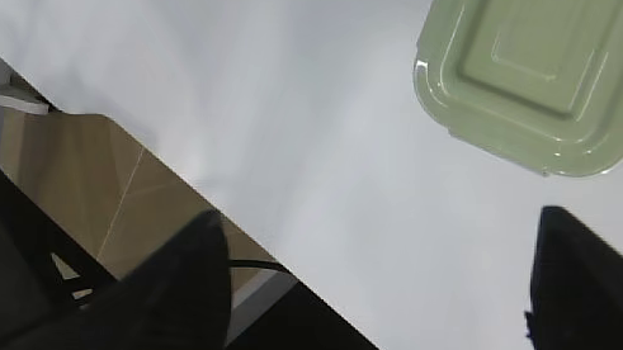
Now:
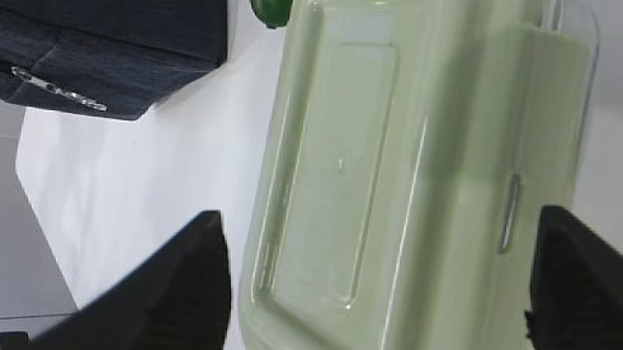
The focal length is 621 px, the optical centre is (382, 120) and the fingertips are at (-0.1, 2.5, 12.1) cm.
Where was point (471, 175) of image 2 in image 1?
out of view
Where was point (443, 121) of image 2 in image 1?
out of view
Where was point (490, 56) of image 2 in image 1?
out of view
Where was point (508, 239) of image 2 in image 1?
out of view
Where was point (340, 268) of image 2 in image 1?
[545, 55]
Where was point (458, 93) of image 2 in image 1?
out of view
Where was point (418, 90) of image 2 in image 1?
out of view
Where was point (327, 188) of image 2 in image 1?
[537, 2]
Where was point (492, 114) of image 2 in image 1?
out of view
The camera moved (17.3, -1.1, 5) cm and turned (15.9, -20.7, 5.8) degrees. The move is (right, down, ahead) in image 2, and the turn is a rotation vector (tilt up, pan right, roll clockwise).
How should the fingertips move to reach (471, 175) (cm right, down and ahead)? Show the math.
Same point in image 1: out of view, so can't triangulate
Estimated depth ≈ 14.7 cm
Right of the camera = (x − centre x) × depth ÷ focal length = (471 − 382) × 14.7 ÷ 621 = 2.1 cm
Down from the camera = (y − centre y) × depth ÷ focal length = (175 − 120) × 14.7 ÷ 621 = 1.3 cm
Offset = (right, down, depth) − fingertips = (2.1, 1.3, 14.7) − (-0.1, 2.5, 12.1) = (2.2, -1.2, 2.6) cm
Would closing now pinch that exact spot? no
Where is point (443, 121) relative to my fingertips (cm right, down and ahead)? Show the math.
Same point in image 1: out of view, so can't triangulate
Estimated depth ≈ 15.1 cm
Right of the camera = (x − centre x) × depth ÷ focal length = (443 − 382) × 15.1 ÷ 621 = 1.5 cm
Down from the camera = (y − centre y) × depth ÷ focal length = (121 − 120) × 15.1 ÷ 621 = 0.0 cm
Offset = (right, down, depth) − fingertips = (1.5, 0.0, 15.1) − (-0.1, 2.5, 12.1) = (1.6, -2.5, 3.0) cm
Would closing now pinch that exact spot? no
